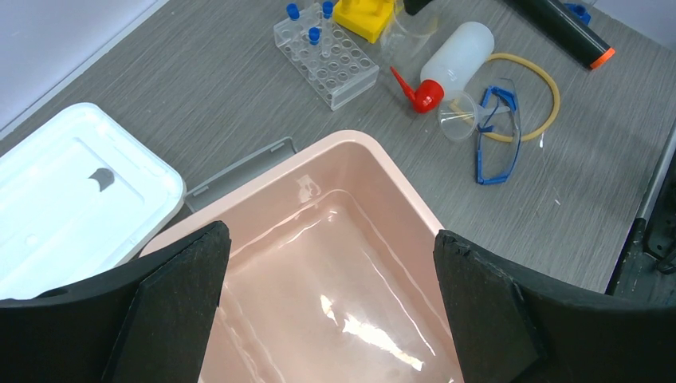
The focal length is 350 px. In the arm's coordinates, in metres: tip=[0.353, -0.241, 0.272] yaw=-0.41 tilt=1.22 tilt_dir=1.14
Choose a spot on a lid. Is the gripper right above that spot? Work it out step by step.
Lid: pixel (92, 191)
Going straight down, the gripper lands at: (320, 285)
Offset right in the image: about -0.252 m
Offset up in the image: about 0.096 m
Image right, in the arm's axes = (cos(yaw), sin(yaw)) = (cos(-0.41), sin(-0.41)) = (0.917, -0.399)
Image up, in the arm's axes = (-sin(yaw), cos(yaw)) = (0.399, 0.917)
Move = offset right * image right + offset up * image up = -0.252 * (0.917, -0.399) + 0.096 * (0.399, 0.917) = (-0.193, 0.189) m
New position = tip + move = (0.353, -0.241) + (-0.193, 0.189) = (0.160, -0.052) m
Distance to move = sqrt((-0.193)^2 + 0.189^2) = 0.270 m
Lined up (within 0.02 m)? 0.270 >= 0.02, so no
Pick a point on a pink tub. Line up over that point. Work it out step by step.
Pink tub: pixel (332, 315)
Going straight down, the gripper lands at: (320, 285)
Offset right in the image: about 0.013 m
Offset up in the image: about -0.032 m
Image right, in the arm's axes = (cos(yaw), sin(yaw)) = (cos(-0.41), sin(-0.41)) = (0.917, -0.399)
Image up, in the arm's axes = (-sin(yaw), cos(yaw)) = (0.399, 0.917)
Move = offset right * image right + offset up * image up = 0.013 * (0.917, -0.399) + (-0.032) * (0.399, 0.917) = (-0.001, -0.035) m
New position = tip + move = (0.353, -0.241) + (-0.001, -0.035) = (0.352, -0.276) m
Distance to move = sqrt((-0.001)^2 + (-0.035)^2) = 0.035 m
Lined up already (within 0.02 m)? 0.035 >= 0.02, so no
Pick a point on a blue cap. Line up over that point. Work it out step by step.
Blue cap: pixel (313, 33)
Going straight down, the gripper lands at: (320, 285)
Offset right in the image: about -0.013 m
Offset up in the image: about 0.273 m
Image right, in the arm's axes = (cos(yaw), sin(yaw)) = (cos(-0.41), sin(-0.41)) = (0.917, -0.399)
Image up, in the arm's axes = (-sin(yaw), cos(yaw)) = (0.399, 0.917)
Move = offset right * image right + offset up * image up = -0.013 * (0.917, -0.399) + 0.273 * (0.399, 0.917) = (0.097, 0.256) m
New position = tip + move = (0.353, -0.241) + (0.097, 0.256) = (0.450, 0.015) m
Distance to move = sqrt(0.097^2 + 0.256^2) = 0.274 m
Lined up already (within 0.02 m)? 0.274 >= 0.02, so no
